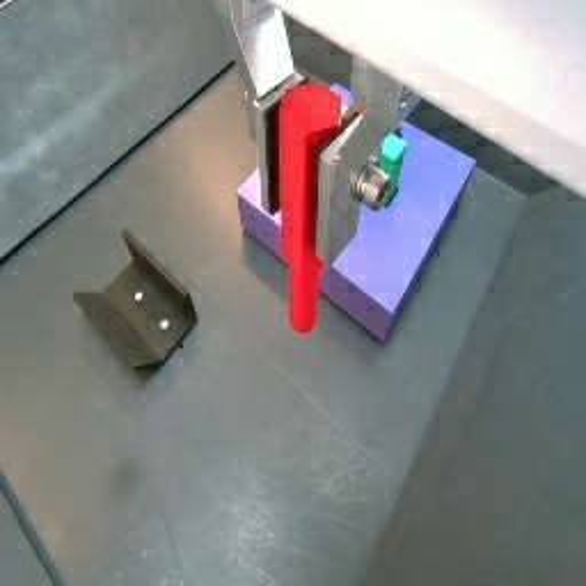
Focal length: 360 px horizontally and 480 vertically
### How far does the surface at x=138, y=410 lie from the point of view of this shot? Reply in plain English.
Around 398 mm.

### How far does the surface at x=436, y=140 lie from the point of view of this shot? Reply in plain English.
Around 498 mm.

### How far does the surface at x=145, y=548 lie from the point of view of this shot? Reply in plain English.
Around 340 mm.

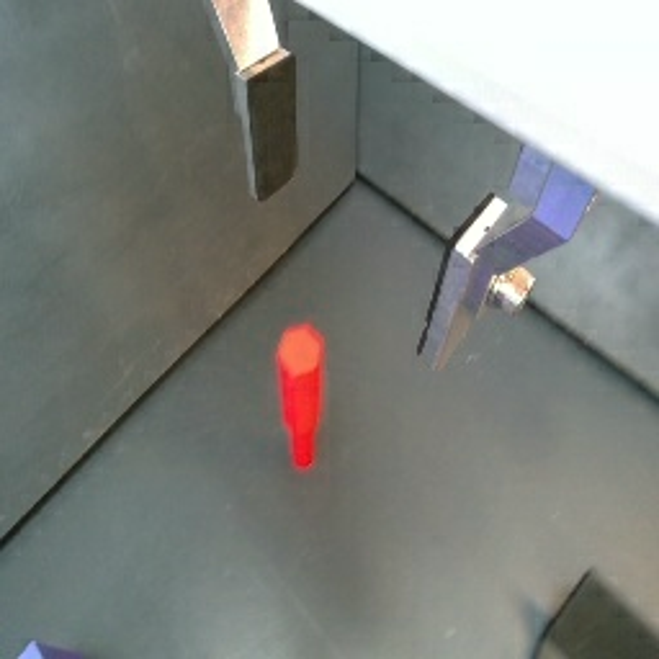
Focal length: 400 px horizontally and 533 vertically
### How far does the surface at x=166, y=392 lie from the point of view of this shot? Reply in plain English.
Around 300 mm.

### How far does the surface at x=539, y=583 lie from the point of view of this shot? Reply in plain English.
Around 249 mm.

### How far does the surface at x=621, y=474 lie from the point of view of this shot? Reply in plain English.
Around 282 mm.

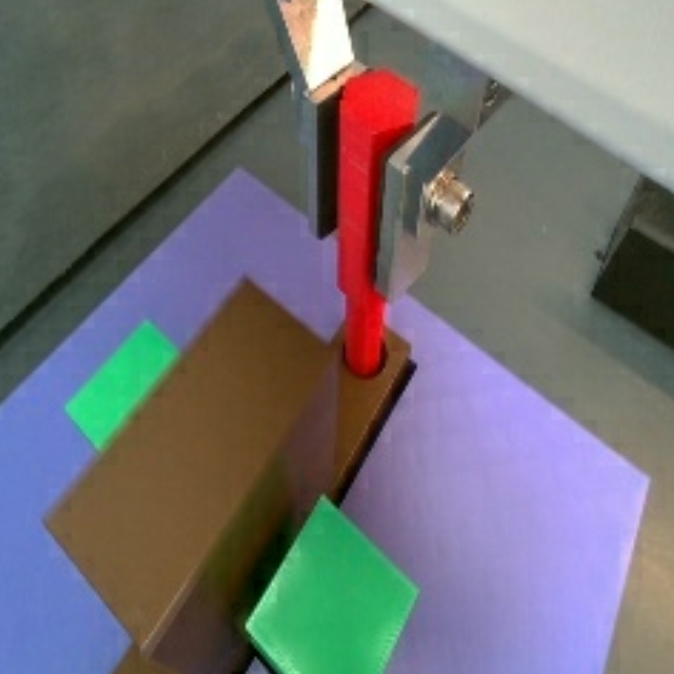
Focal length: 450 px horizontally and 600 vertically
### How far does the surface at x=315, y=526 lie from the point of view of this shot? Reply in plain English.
Around 112 mm.

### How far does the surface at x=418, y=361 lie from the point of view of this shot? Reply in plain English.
Around 201 mm.

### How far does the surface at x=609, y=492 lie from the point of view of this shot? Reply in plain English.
Around 177 mm.

